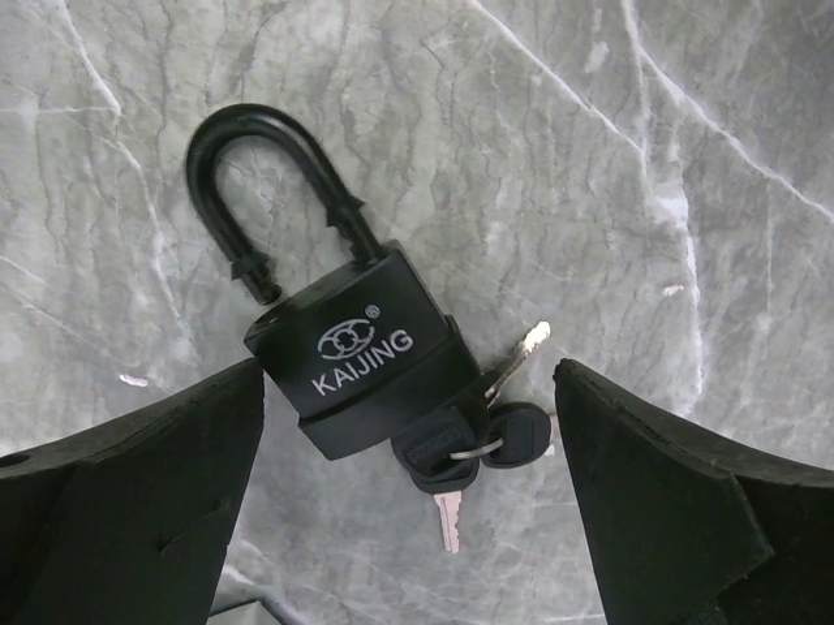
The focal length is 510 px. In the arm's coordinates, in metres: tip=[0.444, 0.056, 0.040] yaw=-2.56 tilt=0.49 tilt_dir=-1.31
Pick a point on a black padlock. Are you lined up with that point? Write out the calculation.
Black padlock: pixel (362, 352)
Where the gripper would land: (408, 373)
Offset right in the picture ≈ -0.013 m
Offset up in the picture ≈ 0.007 m
Picture right, in the arm's axes = (cos(yaw), sin(yaw)) = (cos(-2.56), sin(-2.56)) = (-0.836, -0.549)
Picture up, in the arm's axes = (-sin(yaw), cos(yaw)) = (0.549, -0.836)
Move = offset right × picture right + offset up × picture up = -0.013 × (-0.836, -0.549) + 0.007 × (0.549, -0.836) = (0.015, 0.001) m
New position = tip + move = (0.444, 0.056) + (0.015, 0.001) = (0.459, 0.057) m
Length of the move = √(0.015² + 0.001²) = 0.015 m
Lined up (within 0.02 m)? 0.015 < 0.02, so yes
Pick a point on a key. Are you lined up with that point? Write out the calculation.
Key: pixel (523, 423)
Where the gripper would land: (408, 373)
Offset right in the picture ≈ 0.045 m
Offset up in the picture ≈ -0.038 m
Picture right, in the arm's axes = (cos(yaw), sin(yaw)) = (cos(-2.56), sin(-2.56)) = (-0.836, -0.549)
Picture up, in the arm's axes = (-sin(yaw), cos(yaw)) = (0.549, -0.836)
Move = offset right × picture right + offset up × picture up = 0.045 × (-0.836, -0.549) + (-0.038) × (0.549, -0.836) = (-0.058, 0.007) m
New position = tip + move = (0.444, 0.056) + (-0.058, 0.007) = (0.386, 0.063) m
Length of the move = √((-0.058)² + 0.007²) = 0.058 m
Lined up (within 0.02 m)? 0.058 ≥ 0.02, so no
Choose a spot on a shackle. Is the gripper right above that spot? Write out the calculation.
Shackle: pixel (232, 123)
Where the gripper would land: (408, 373)
Offset right in the picture ≈ -0.043 m
Offset up in the picture ≈ 0.068 m
Picture right, in the arm's axes = (cos(yaw), sin(yaw)) = (cos(-2.56), sin(-2.56)) = (-0.836, -0.549)
Picture up, in the arm's axes = (-sin(yaw), cos(yaw)) = (0.549, -0.836)
Move = offset right × picture right + offset up × picture up = -0.043 × (-0.836, -0.549) + 0.068 × (0.549, -0.836) = (0.073, -0.033) m
New position = tip + move = (0.444, 0.056) + (0.073, -0.033) = (0.517, 0.023) m
Length of the move = √(0.073² + (-0.033)²) = 0.080 m
Lined up (within 0.02 m)? 0.080 ≥ 0.02, so no
